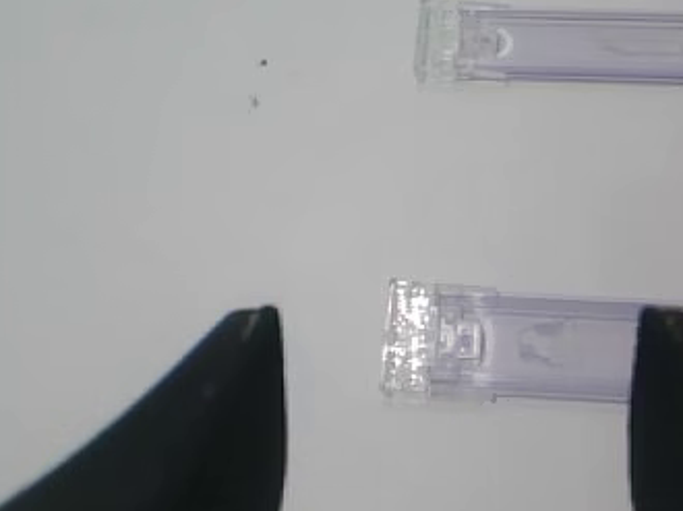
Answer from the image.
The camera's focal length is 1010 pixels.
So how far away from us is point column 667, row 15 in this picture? Relative to the camera, point column 667, row 15 sits at a depth of 38.8 cm.
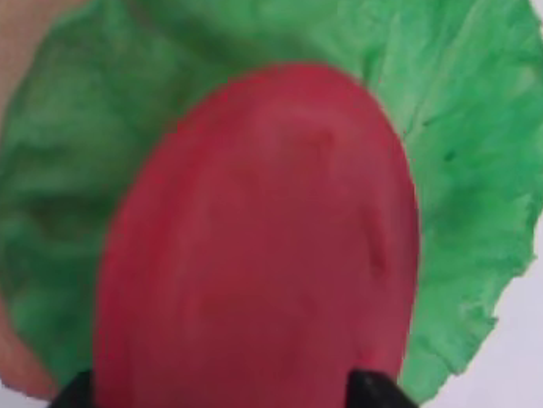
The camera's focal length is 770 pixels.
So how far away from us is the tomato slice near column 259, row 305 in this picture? Relative to the camera, the tomato slice near column 259, row 305 sits at a depth of 11.2 cm.
